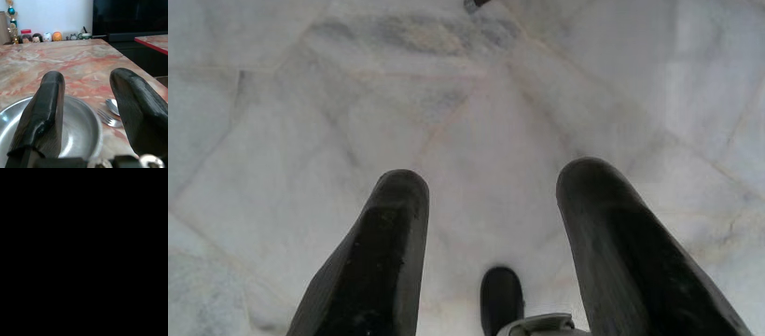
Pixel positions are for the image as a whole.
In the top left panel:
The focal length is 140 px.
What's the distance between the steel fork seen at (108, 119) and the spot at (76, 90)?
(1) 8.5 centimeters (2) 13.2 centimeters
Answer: 2
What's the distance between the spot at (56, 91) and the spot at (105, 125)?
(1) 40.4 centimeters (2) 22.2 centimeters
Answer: 2
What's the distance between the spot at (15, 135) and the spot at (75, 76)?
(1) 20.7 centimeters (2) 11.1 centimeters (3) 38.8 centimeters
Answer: 3
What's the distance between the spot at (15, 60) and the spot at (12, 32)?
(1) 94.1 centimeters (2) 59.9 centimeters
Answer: 1
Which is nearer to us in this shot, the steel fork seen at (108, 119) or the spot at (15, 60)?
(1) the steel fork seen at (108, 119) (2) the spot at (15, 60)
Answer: 1
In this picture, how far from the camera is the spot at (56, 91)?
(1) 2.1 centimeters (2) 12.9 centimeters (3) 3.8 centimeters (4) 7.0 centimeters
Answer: 4
